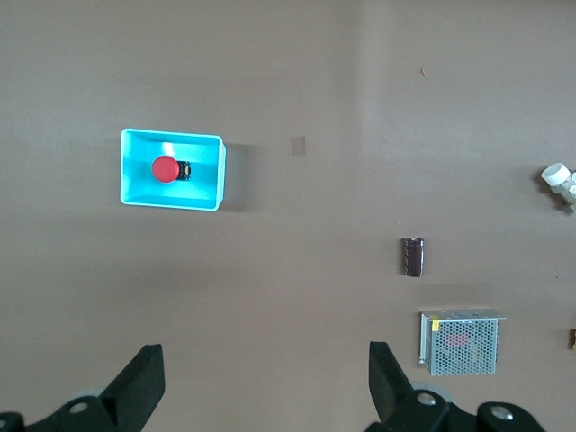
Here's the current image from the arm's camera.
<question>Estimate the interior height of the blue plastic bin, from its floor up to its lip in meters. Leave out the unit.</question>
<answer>0.067</answer>
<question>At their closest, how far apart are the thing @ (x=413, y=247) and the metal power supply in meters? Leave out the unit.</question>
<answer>0.070</answer>
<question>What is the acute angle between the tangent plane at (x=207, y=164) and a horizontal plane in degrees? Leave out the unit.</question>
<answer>1</answer>
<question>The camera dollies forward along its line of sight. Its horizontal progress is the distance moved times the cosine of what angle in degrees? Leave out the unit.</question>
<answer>82</answer>
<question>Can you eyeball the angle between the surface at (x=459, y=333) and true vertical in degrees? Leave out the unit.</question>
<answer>88</answer>
